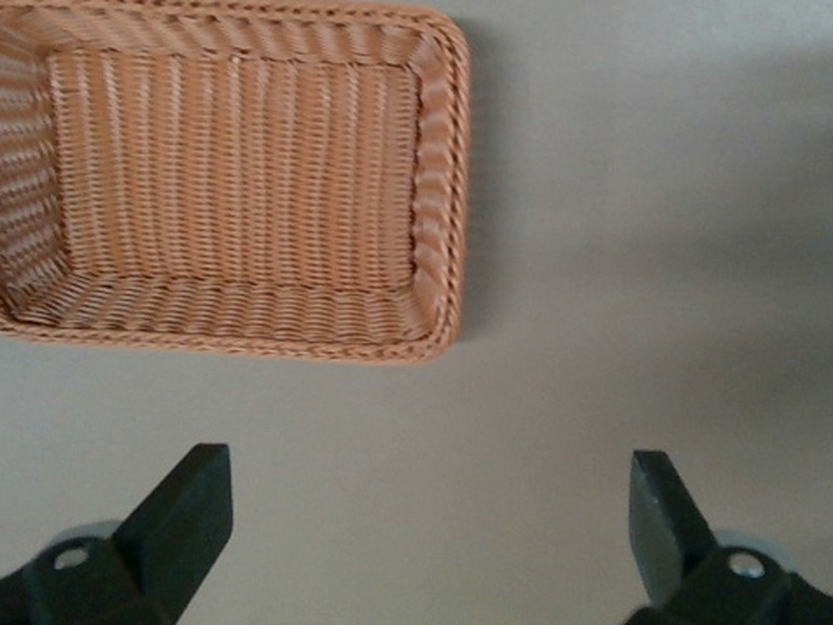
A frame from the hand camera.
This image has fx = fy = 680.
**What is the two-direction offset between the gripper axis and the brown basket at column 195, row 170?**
left: 20 centimeters / up: 8 centimeters

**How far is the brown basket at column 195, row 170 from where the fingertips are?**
42 centimeters

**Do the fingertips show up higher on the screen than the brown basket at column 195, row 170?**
no

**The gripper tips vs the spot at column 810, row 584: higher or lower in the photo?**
higher

